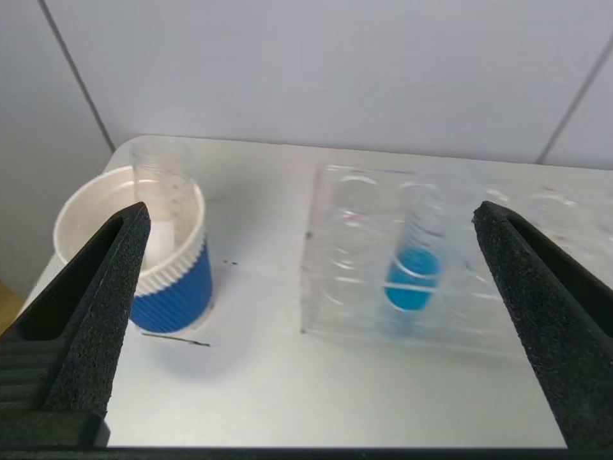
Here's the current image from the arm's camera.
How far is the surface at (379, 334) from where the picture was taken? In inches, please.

11.8 inches

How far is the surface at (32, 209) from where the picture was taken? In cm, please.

57.5 centimetres

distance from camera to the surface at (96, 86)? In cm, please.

36.4 centimetres

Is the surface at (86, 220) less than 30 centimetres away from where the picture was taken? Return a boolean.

true

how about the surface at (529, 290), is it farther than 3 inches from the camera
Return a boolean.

true

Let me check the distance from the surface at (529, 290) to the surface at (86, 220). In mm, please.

230 millimetres

